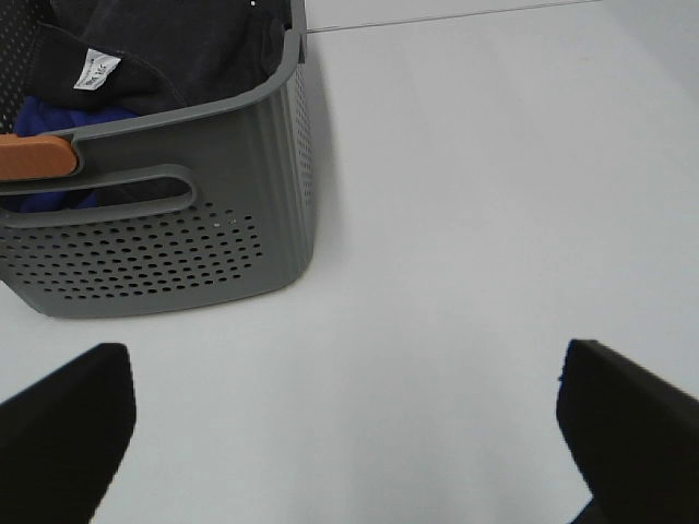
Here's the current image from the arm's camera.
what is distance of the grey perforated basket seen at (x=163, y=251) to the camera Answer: 363 millimeters
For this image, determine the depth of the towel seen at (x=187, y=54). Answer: 472 millimeters
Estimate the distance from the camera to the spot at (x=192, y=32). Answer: 485 millimeters
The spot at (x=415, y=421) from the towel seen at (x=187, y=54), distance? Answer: 355 millimeters
